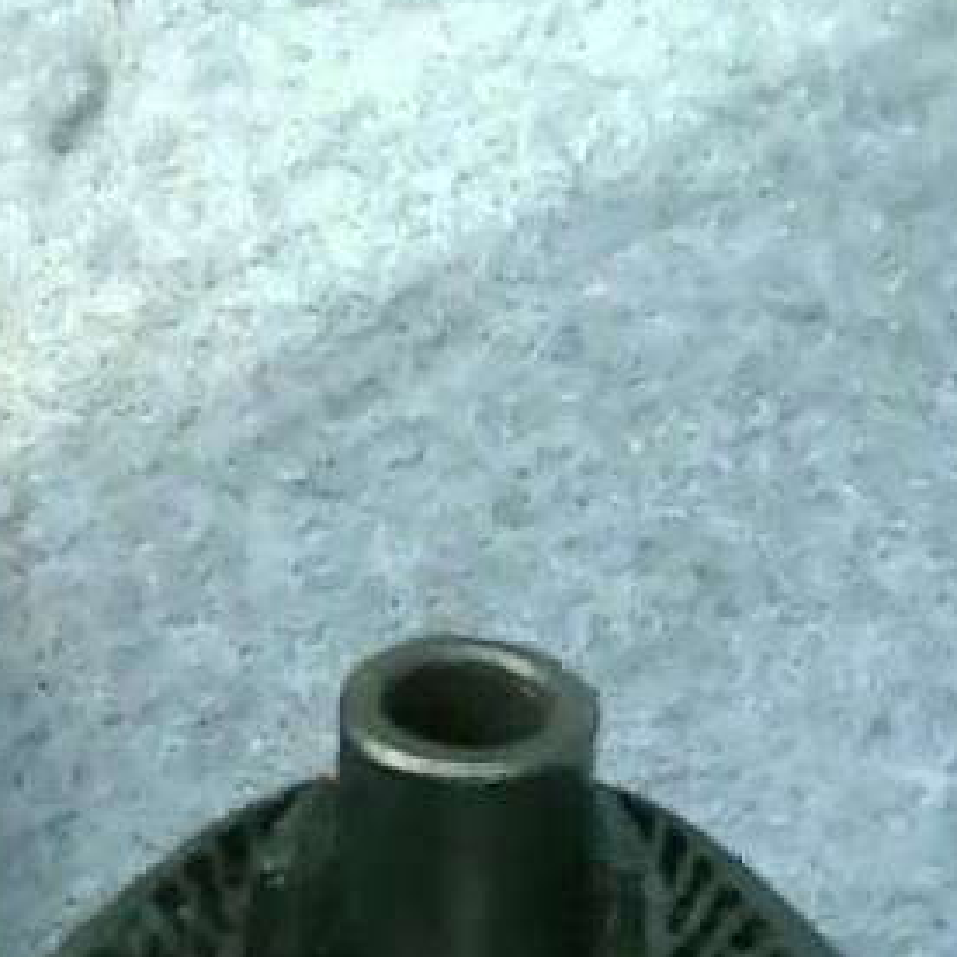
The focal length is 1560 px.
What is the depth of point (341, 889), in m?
0.116
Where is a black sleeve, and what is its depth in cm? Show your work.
Position in the image: (455, 920)
Opposite edges: (341, 879), (594, 918)
Size in the image = √((594 − 341)² + (918 − 879)²) = 256 px
True size ≈ 1.9 cm
Distance from the camera = focal length × true size / size in the image = 1560 × 1.9 / 256 = 11.6 cm
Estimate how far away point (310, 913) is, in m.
0.116
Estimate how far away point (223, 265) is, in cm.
18.8
